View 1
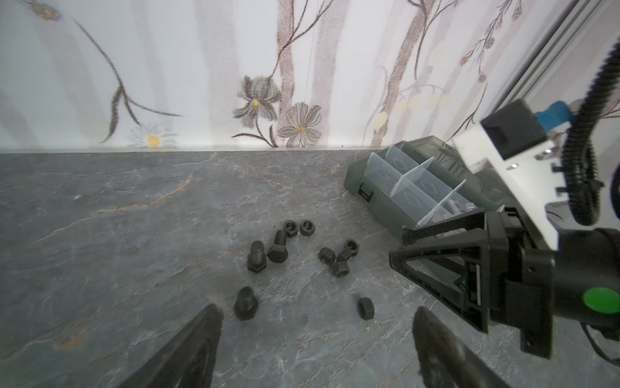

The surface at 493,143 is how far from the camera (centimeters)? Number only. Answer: 15.2
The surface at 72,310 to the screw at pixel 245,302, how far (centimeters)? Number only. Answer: 17.1
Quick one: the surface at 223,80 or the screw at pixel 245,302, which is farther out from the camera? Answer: surface at 223,80
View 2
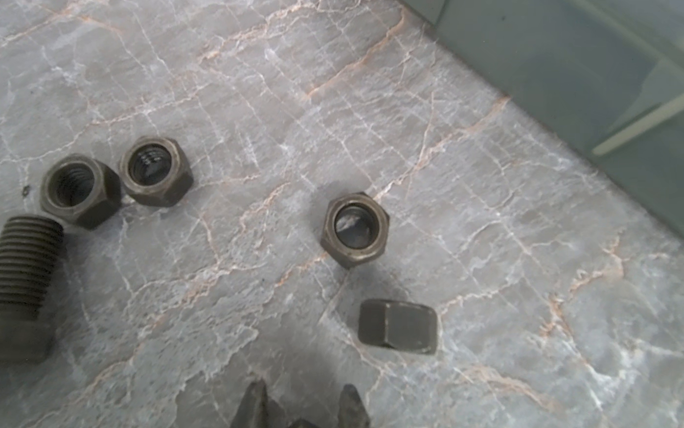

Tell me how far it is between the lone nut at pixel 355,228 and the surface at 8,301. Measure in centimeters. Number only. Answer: 10.6
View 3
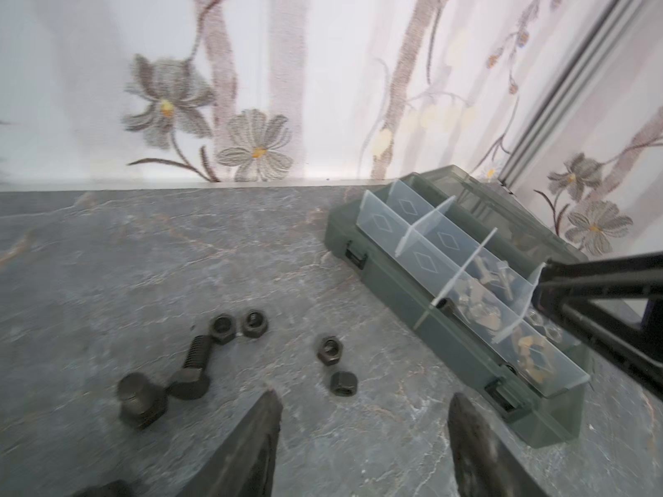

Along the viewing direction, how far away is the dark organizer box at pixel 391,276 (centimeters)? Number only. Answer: 28.0
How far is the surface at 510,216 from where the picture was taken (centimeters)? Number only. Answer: 49.4
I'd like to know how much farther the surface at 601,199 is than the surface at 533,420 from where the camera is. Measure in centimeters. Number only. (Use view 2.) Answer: 2.6
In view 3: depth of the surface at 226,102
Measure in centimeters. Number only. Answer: 35.6
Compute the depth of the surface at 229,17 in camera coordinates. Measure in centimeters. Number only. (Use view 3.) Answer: 30.4
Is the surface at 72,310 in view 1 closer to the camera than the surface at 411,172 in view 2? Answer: no
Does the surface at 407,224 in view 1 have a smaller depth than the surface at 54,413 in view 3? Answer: no
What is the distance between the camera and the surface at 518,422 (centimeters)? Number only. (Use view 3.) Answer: 23.4
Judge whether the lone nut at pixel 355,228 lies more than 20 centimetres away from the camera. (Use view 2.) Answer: no
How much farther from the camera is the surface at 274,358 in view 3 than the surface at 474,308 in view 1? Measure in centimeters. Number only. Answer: 9.0
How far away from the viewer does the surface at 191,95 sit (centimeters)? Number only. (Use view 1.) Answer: 38.3
